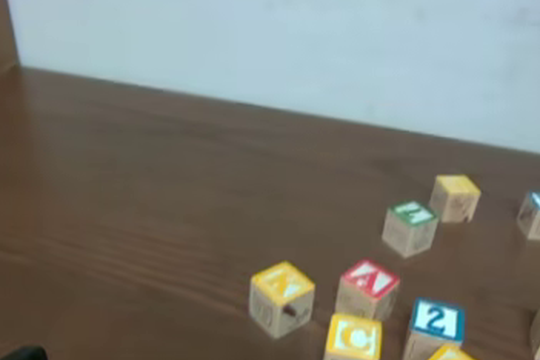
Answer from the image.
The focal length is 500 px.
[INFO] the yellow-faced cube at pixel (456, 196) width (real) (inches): 1.5
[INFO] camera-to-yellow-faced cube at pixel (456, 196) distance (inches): 16.9
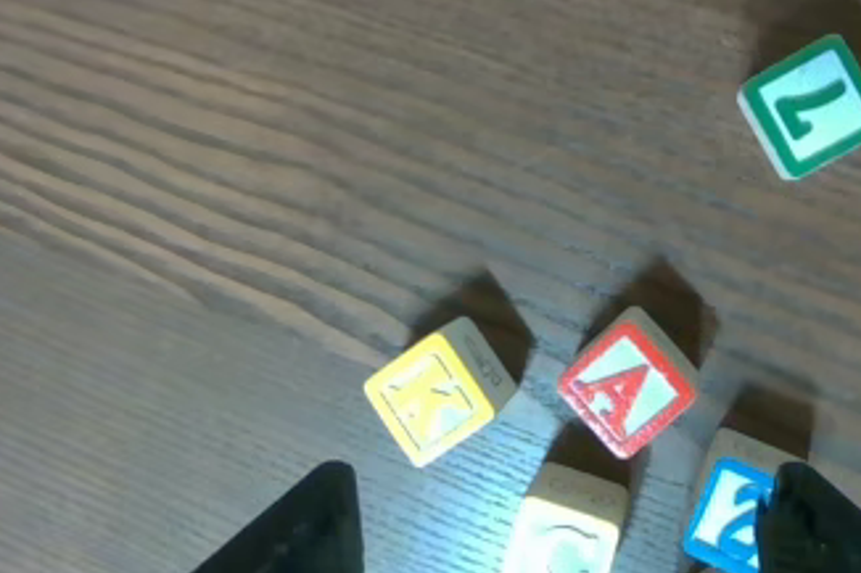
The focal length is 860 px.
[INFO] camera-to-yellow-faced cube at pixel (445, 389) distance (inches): 9.8
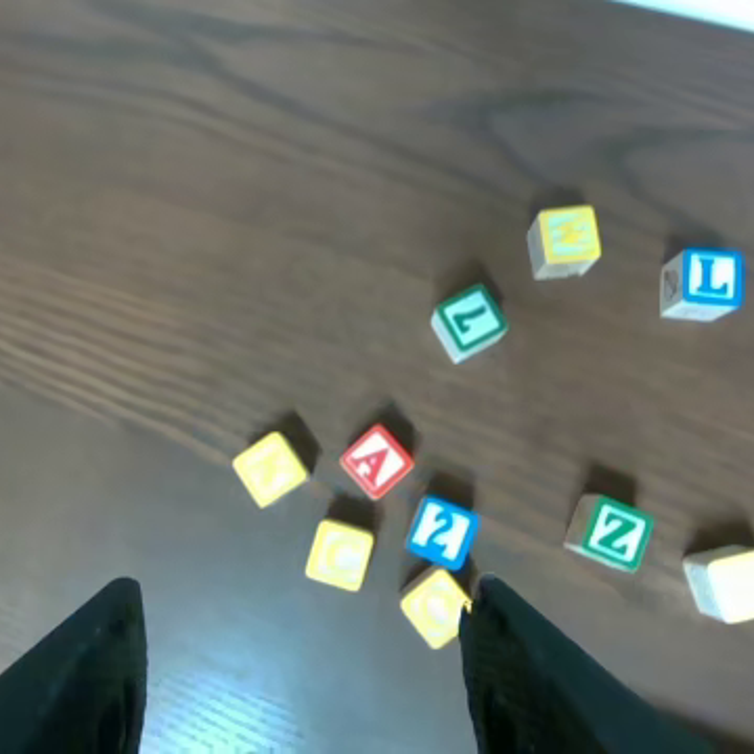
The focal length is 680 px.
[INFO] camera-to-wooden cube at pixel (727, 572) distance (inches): 13.2
